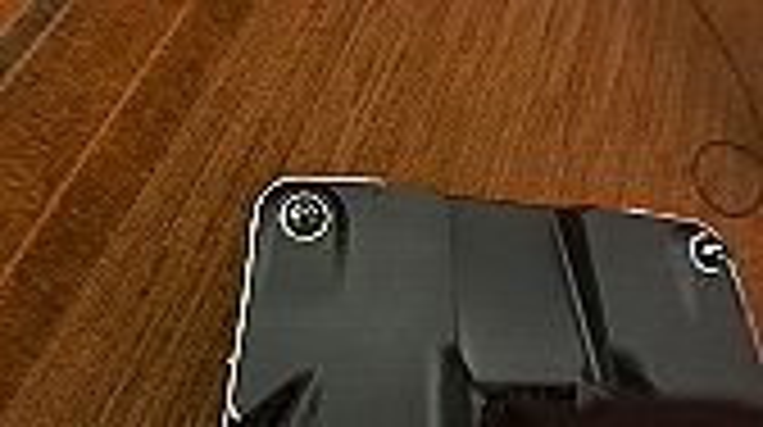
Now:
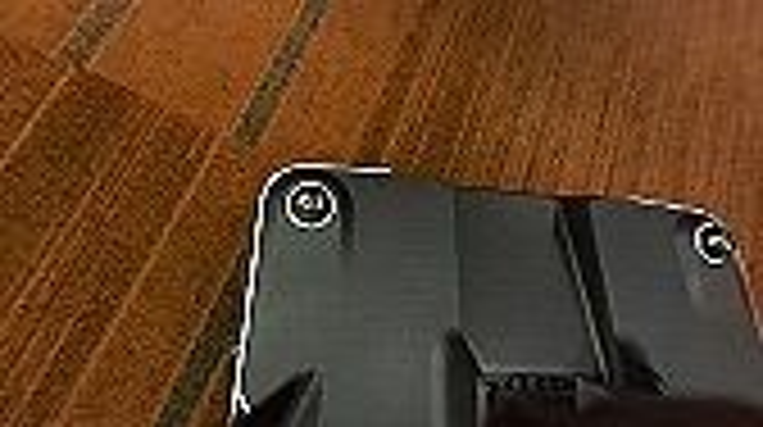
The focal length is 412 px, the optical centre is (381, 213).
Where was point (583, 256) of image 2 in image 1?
[579, 268]
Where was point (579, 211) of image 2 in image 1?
[574, 221]
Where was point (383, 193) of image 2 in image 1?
[378, 205]
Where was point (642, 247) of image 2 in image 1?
[637, 258]
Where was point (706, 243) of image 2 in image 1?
[700, 252]
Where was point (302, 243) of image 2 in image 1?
[296, 255]
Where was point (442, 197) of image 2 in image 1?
[438, 208]
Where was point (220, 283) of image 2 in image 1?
[216, 294]
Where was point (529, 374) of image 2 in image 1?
[523, 386]
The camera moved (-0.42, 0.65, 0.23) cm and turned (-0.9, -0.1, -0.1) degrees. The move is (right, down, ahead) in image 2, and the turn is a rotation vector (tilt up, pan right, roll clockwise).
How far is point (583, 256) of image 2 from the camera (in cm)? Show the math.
Same point in image 1: (579, 268)
Lens distortion: small
Without the rotation = (579, 268) rotated by (0.9, 0.1, 0.1) degrees = (579, 262)
Shift in y = 262 − 256 = 6 px, too small to triangulate
Estimated depth ≈ 52.7 cm
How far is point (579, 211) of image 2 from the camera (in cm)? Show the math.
Same point in image 1: (574, 221)
Lens distortion: small
Without the rotation = (574, 221) rotated by (0.9, 0.1, 0.1) degrees = (575, 215)
Shift in x = 575 − 579 = -4 px, too small to triangulate
Estimated depth ≈ 54.8 cm
